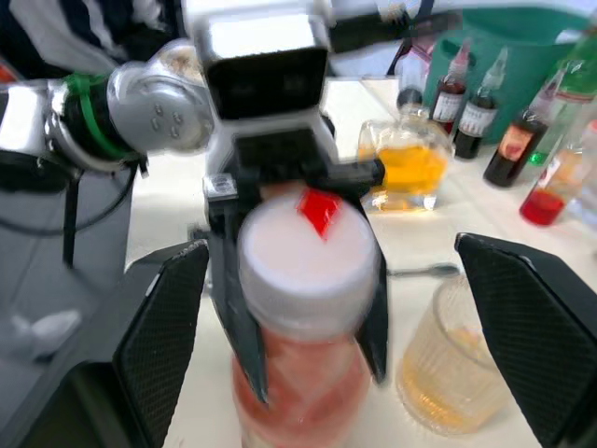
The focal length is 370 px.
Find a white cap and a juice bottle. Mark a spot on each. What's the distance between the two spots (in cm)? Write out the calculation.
White cap: pixel (310, 285), depth ≈ 9.2 cm
Juice bottle: pixel (308, 247), depth ≈ 10.0 cm
Offset across the image ≈ 0.9 cm
Depth offset = 10.0 − 9.2 = 0.8 cm
Total distance = √(offset across the image² + depth offset²) = √(0.9² + 0.8²) = 1.2 cm
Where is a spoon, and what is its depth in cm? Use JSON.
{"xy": [442, 270], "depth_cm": 35.8}
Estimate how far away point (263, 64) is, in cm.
10.7
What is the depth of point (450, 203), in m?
0.44
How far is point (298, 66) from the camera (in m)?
0.11
